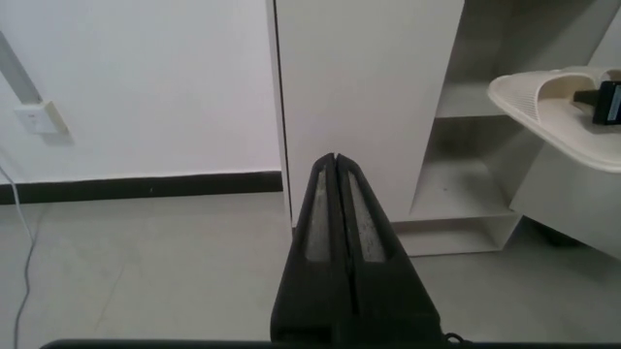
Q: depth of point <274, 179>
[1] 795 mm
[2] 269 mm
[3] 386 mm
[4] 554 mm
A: 1
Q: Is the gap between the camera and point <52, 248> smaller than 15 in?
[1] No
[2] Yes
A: 1
